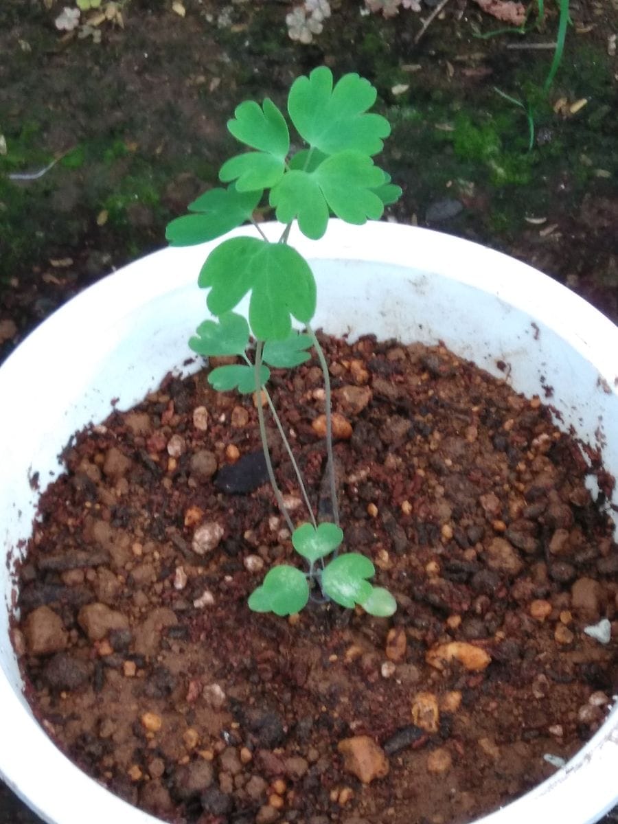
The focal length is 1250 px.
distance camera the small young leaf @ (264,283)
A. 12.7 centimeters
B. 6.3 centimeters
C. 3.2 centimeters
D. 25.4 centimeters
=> D
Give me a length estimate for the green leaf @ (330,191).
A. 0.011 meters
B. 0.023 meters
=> B
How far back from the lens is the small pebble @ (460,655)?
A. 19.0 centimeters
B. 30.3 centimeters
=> B
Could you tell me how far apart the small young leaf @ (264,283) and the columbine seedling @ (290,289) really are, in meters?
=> 0.006 meters
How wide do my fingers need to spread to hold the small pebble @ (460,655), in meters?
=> 0.006 meters
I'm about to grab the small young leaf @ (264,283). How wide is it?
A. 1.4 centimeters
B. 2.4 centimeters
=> B
